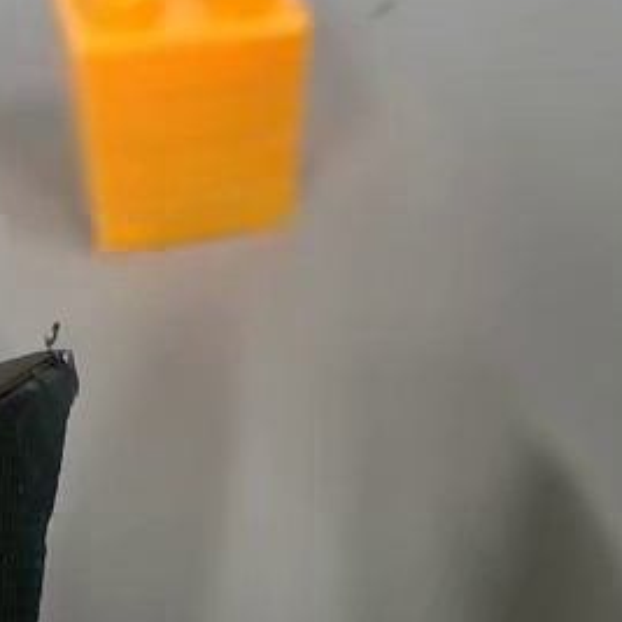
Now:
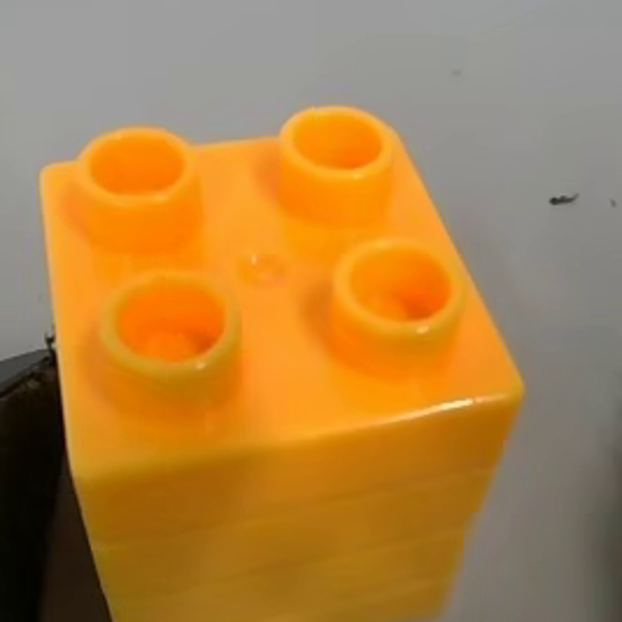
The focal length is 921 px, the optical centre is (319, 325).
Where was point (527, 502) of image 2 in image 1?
[366, 195]
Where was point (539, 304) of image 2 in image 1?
[381, 88]
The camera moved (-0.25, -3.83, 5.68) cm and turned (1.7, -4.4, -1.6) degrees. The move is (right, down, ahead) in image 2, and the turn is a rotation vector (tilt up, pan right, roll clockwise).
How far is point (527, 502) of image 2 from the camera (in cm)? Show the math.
Match in image 1: (366, 195)
Lens distortion: small
Corrected for the turn = (366, 195) rotated by (-1.7, 4.4, 1.6) degrees = (440, 224)
Shift in y = 224 - 502 = -278 px
Pixels from centre = 224 - 325 = -101 px
Depth = (focal length · move down - pixels from centre · move ahead) / shift = (921 · (-3.83) - (-101) · 5.68) / (-278) = (-3527.43 - (-573.68)) / (-278) = -2953.75 / (-278) = 10.6 cm
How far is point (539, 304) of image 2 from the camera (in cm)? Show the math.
Match in image 1: (381, 88)
Lens distortion: small
Corrected for the turn = (381, 88) rotated by (-1.7, 4.4, 1.6) degrees = (458, 118)
Shift in y = 118 - 304 = -186 px
Pixels from centre = 118 - 325 = -207 px
Depth = (focal length · move down - pixels from centre · move ahead) / shift = (921 · (-3.83) - (-207) · 5.68) / (-186) = (-3527.43 - (-1175.76)) / (-186) = -2351.67 / (-186) = 12.6 cm
